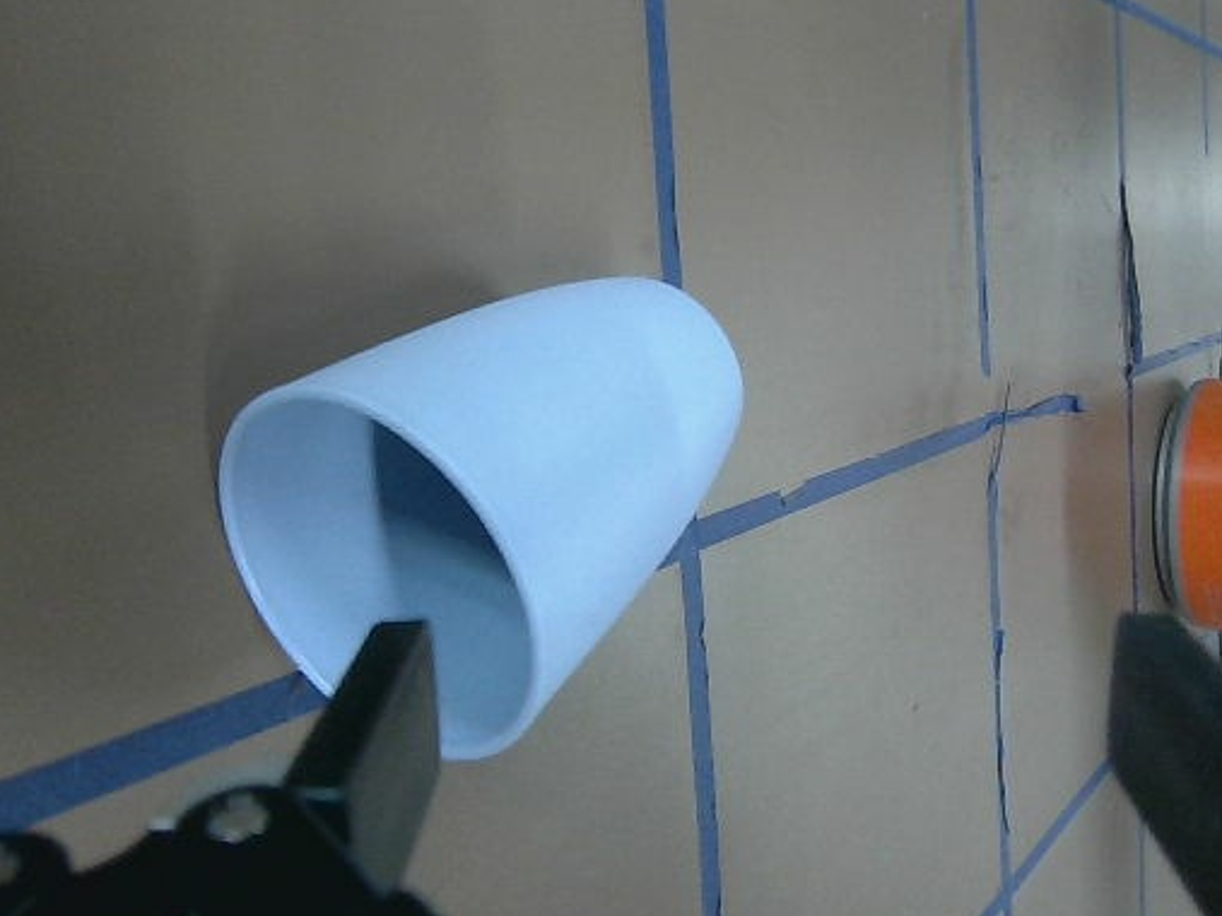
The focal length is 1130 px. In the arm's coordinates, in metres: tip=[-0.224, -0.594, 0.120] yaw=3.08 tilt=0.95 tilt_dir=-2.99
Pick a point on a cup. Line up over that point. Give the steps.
Cup: pixel (488, 476)
Where the gripper would land: (527, 588)
Offset right in the image: about -0.002 m
Offset up in the image: about 0.019 m
Image right, in the arm's axes = (cos(yaw), sin(yaw)) = (cos(3.08), sin(3.08)) = (-0.998, 0.062)
Image up, in the arm's axes = (-sin(yaw), cos(yaw)) = (-0.062, -0.998)
Move = offset right * image right + offset up * image up = -0.002 * (-0.998, 0.062) + 0.019 * (-0.062, -0.998) = (0.001, -0.019) m
Goal = tip + move = (-0.224, -0.594) + (0.001, -0.019) = (-0.223, -0.613) m
Distance to move = sqrt(0.001^2 + (-0.019)^2) = 0.019 m
Lined up to begin with (within 0.02 m)? 0.019 < 0.02, so yes
